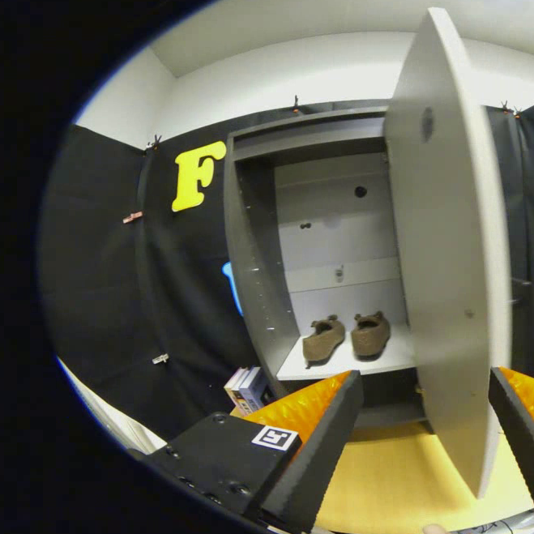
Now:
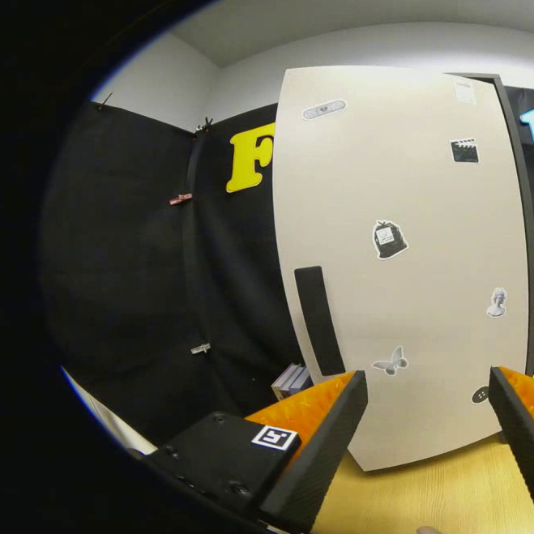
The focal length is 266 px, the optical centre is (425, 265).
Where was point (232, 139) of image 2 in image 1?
[177, 159]
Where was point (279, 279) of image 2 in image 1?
[227, 292]
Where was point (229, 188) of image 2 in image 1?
[175, 207]
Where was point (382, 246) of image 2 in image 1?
moved
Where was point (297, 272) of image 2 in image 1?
moved
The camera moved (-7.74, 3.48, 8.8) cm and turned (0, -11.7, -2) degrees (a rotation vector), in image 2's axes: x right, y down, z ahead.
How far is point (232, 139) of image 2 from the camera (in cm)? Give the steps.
Same point in image 1: (177, 159)
Lens distortion: too large to triangulate
Estimated depth ≈ 67.8 cm
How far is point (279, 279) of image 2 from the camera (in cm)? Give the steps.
Same point in image 1: (227, 292)
Lens distortion: too large to triangulate
Estimated depth ≈ 75.8 cm
